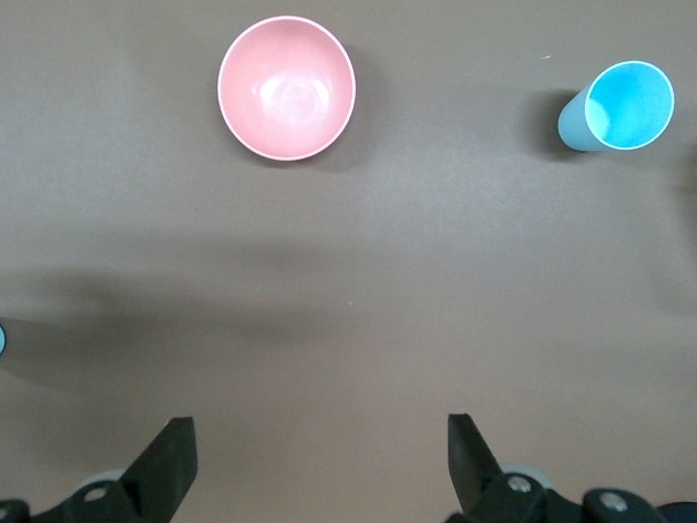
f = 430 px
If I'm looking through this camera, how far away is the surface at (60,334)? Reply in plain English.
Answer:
The estimated depth of the surface at (60,334) from the camera is 20 inches.
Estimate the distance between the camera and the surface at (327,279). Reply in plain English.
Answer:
Along the camera's viewing axis, the surface at (327,279) is 19 inches out.
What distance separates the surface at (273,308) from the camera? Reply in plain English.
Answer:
From where the picture was taken, the surface at (273,308) is about 19 inches away.
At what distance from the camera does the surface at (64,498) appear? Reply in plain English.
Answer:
The picture puts the surface at (64,498) at a depth of 21 inches.
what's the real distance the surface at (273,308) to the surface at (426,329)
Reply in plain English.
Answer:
The direct distance between the surface at (273,308) and the surface at (426,329) works out to 7 inches.
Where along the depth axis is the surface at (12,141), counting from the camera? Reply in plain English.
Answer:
The distance from the camera to the surface at (12,141) is 19 inches.
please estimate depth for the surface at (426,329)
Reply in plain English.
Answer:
From the viewpoint of this photo, the surface at (426,329) is 19 inches away.
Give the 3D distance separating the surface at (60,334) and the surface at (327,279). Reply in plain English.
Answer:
The distance from the surface at (60,334) to the surface at (327,279) is 13 inches.
